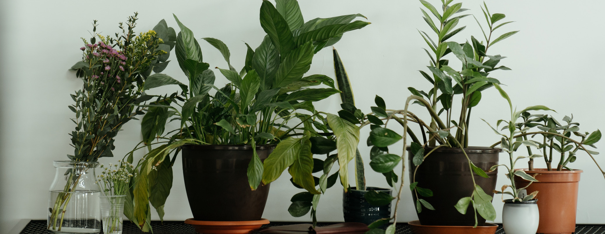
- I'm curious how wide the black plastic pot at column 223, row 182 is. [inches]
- 8.3 inches
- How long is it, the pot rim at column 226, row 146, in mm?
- 220 millimetres
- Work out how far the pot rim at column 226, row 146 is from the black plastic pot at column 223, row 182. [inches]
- 3.1 inches
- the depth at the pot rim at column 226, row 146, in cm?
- 107.6 centimetres
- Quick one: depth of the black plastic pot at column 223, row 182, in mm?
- 1078 millimetres
